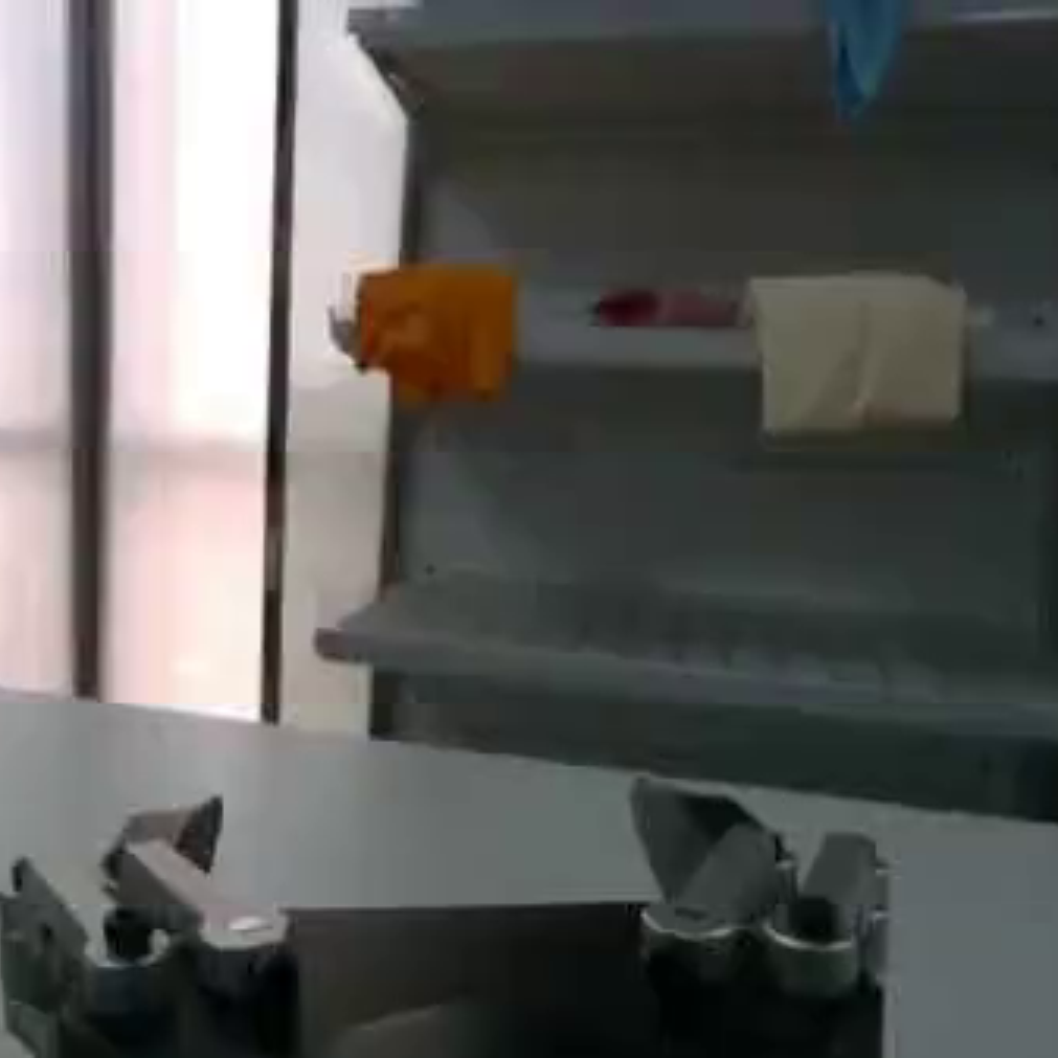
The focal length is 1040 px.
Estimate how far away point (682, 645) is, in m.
1.254
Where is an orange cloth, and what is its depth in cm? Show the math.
Position in the image: (437, 312)
Endpoints: (356, 334), (513, 334)
Size in the image = 513 - 356 = 157 px
Physical size: about 17.9 cm
Distance = focal length * physical size / size in the image = 1040 * 17.9 / 157 = 118.6 cm
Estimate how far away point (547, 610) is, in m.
1.387
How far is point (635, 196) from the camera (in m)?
1.454
